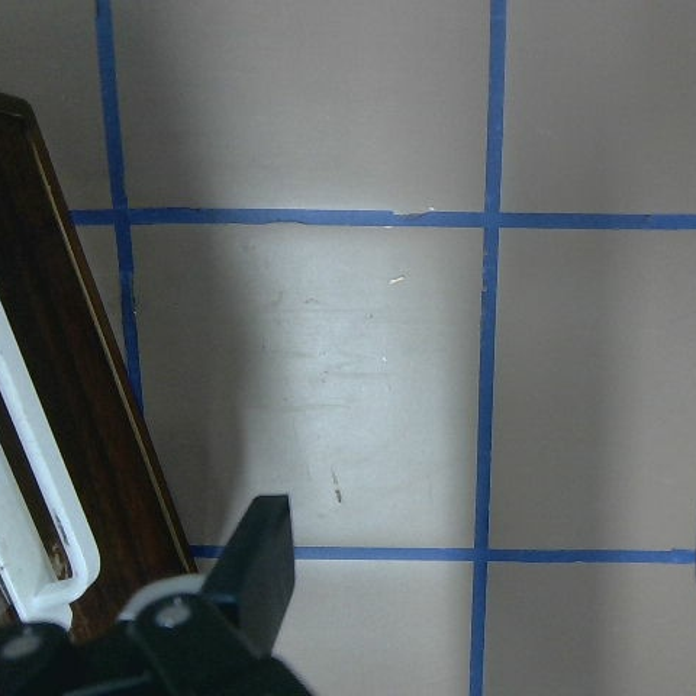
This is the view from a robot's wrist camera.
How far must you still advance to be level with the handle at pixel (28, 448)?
12.6 centimetres

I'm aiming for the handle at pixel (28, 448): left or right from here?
left

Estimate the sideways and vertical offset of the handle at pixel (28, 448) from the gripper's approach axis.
left by 19.5 centimetres, down by 3.4 centimetres

